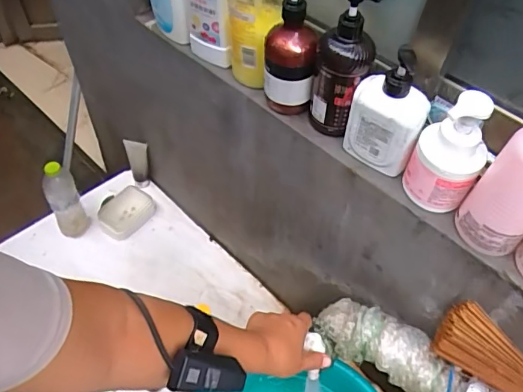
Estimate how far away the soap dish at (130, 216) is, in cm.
115.1
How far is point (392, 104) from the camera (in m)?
0.534
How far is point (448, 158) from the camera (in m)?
0.496
